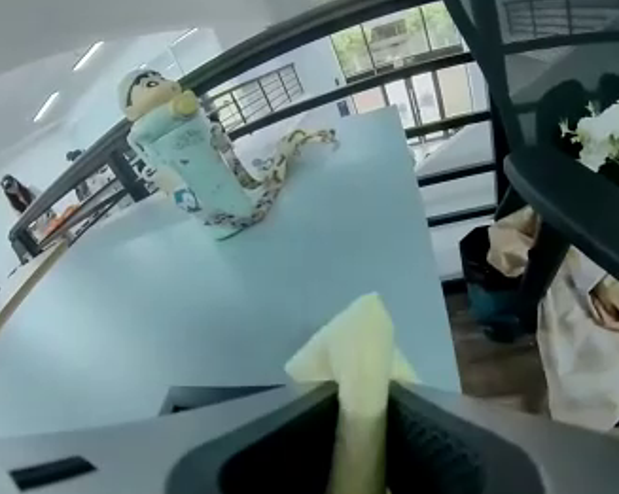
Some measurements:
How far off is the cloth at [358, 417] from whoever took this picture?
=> 3.5 inches
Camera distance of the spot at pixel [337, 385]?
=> 3.8 inches
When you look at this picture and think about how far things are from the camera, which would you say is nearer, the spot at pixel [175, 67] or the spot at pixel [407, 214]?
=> the spot at pixel [407, 214]
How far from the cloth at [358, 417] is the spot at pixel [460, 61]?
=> 33.6 inches
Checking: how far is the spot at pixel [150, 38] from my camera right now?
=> 150.9 inches
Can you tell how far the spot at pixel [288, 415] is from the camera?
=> 3.0 inches
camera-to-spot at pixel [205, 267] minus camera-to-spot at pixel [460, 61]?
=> -10.8 inches
